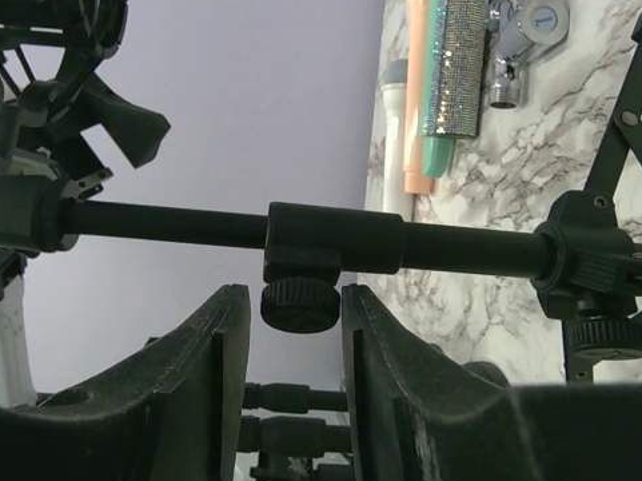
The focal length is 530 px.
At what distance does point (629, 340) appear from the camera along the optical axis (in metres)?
0.151

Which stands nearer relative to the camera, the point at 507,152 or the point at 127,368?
the point at 127,368

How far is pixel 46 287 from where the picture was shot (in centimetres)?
89.1

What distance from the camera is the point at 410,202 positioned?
1.885 ft

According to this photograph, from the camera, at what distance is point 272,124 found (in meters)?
0.908

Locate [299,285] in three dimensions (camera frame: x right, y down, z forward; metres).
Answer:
(-0.006, 0.012, 0.143)

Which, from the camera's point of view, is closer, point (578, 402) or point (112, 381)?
point (578, 402)

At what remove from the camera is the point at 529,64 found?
0.334m

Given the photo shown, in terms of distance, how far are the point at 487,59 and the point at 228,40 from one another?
0.605 meters

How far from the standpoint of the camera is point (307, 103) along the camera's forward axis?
0.910 metres

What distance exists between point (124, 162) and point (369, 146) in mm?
424

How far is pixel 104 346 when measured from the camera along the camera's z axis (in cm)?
90.4

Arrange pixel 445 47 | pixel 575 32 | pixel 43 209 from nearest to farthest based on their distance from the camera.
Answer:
pixel 43 209, pixel 575 32, pixel 445 47

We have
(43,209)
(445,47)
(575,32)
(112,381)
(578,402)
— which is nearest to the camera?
(578,402)

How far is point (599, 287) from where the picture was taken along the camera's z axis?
149 millimetres

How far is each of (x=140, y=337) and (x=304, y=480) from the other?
420 mm

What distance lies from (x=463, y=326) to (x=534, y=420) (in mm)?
393

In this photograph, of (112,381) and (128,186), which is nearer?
(112,381)

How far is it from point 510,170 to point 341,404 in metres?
0.241

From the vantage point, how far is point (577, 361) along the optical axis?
16.5 cm

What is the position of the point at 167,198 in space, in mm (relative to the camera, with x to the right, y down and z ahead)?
(-265, -73, 900)

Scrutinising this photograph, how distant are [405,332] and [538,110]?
0.878 ft

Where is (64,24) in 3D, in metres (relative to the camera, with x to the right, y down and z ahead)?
(-0.081, -0.068, 0.162)
